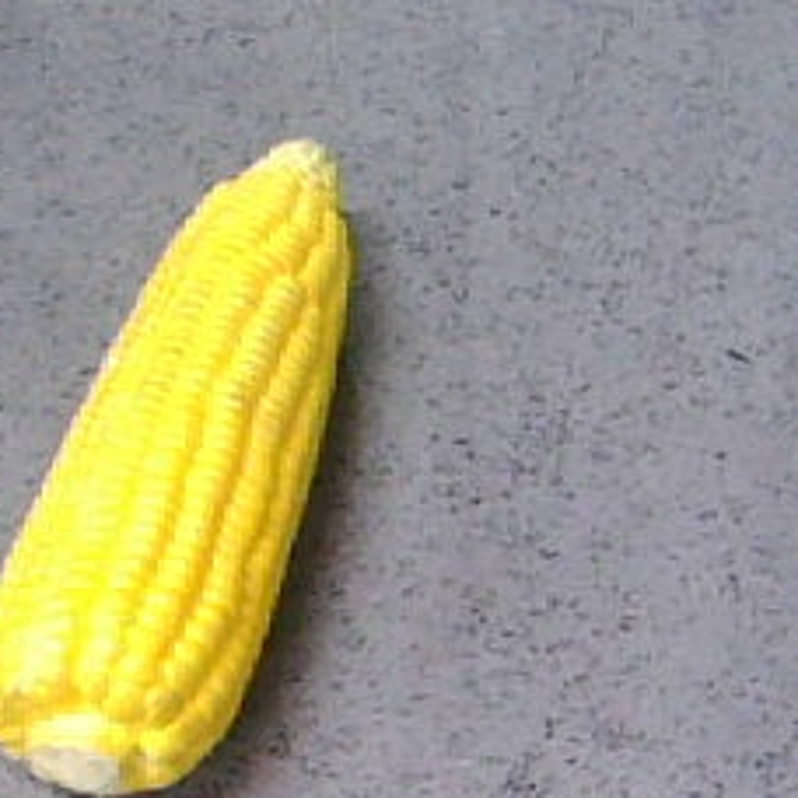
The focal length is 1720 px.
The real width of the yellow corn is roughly 1.9 inches.
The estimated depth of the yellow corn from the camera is 12.1 inches.
